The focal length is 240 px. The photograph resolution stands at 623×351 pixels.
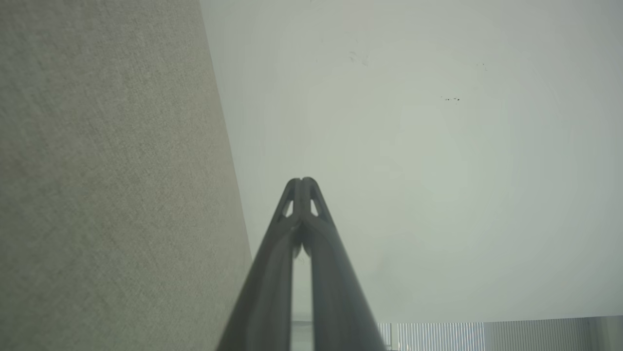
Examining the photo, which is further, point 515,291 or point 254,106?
point 515,291

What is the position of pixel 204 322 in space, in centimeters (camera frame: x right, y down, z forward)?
(-13.5, 19.9, 30.0)

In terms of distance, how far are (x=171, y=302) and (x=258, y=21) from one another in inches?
19.87

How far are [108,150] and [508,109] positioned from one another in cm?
77.6

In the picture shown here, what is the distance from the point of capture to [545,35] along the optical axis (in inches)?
19.02

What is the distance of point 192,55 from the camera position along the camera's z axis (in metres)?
0.275

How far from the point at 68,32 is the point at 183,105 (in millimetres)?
124

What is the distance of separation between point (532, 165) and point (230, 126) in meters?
0.862

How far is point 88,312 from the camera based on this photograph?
146mm

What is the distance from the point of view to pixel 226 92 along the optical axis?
56.5cm

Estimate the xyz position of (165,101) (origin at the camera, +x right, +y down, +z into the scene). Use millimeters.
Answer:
(-135, -64, 222)

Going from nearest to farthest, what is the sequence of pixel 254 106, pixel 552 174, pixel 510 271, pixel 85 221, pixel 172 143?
pixel 85 221, pixel 172 143, pixel 254 106, pixel 552 174, pixel 510 271

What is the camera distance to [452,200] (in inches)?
29.47

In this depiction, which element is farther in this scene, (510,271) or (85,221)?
(510,271)

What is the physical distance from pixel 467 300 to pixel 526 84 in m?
0.868

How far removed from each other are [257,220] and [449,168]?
2.015ft

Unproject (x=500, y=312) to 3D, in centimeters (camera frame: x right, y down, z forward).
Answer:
(82.2, 61.7, 97.0)

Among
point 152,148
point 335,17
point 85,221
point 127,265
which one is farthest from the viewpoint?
point 335,17

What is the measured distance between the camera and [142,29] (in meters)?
0.191

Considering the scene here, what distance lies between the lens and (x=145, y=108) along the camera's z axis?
194mm

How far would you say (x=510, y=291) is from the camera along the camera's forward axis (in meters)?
0.911

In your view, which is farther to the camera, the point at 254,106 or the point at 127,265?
the point at 254,106

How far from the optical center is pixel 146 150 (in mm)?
197
